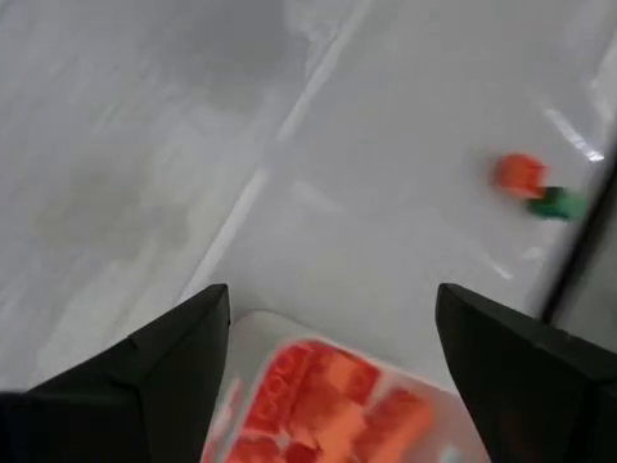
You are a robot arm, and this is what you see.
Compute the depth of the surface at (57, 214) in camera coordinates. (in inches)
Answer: It's roughly 9.4 inches from the lens.
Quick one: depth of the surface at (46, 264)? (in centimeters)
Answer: 23.8 centimeters or so.
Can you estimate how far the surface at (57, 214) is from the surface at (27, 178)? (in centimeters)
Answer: roughly 2.5 centimeters
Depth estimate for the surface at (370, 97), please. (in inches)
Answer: Its depth is about 12.7 inches.
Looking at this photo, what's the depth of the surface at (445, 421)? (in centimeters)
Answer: About 33.5 centimeters from the camera.
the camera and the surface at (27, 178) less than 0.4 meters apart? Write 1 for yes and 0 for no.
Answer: 1
